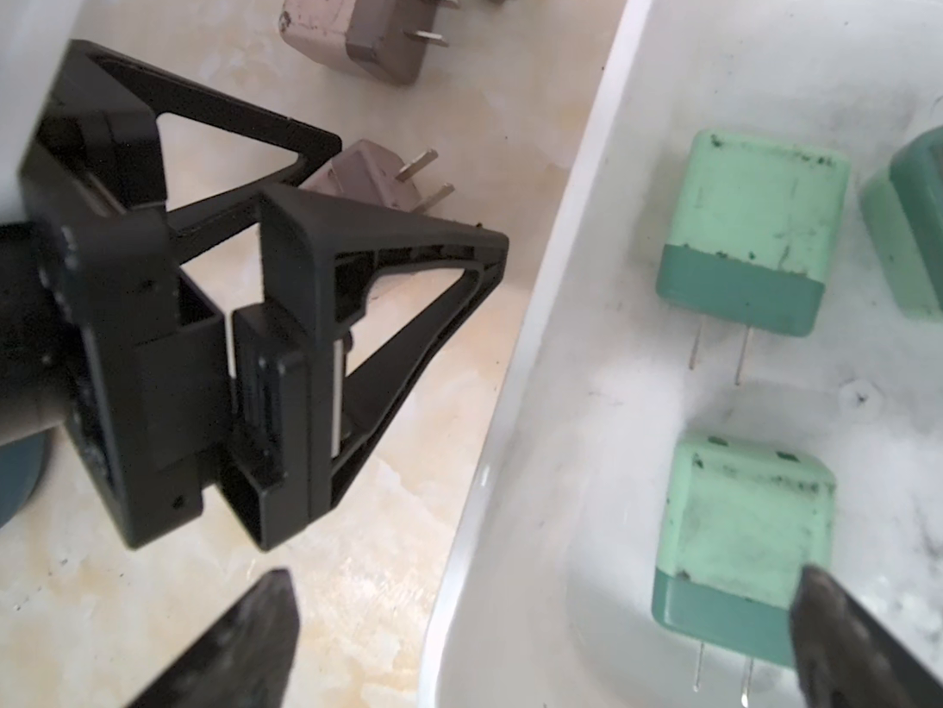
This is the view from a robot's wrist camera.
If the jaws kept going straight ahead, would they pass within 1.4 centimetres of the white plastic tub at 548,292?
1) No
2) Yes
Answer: 1) No
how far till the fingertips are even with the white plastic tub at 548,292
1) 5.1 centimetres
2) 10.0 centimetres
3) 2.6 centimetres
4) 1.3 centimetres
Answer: 1) 5.1 centimetres
